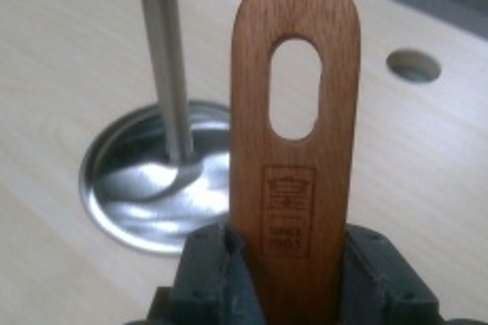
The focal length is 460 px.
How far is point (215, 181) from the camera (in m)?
0.334
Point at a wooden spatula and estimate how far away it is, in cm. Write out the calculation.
Pixel: (287, 173)
Opposite edges: (235, 227), (345, 232)
Span in pixels = √((345 - 235)² + (232 - 227)²) = 110 px
Real span ≈ 2.2 cm
Distance from the camera = focal length · real span / span in pixels = 460 · 2.2 / 110 = 9.2 cm
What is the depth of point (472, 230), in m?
0.324
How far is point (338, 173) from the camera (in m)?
0.091
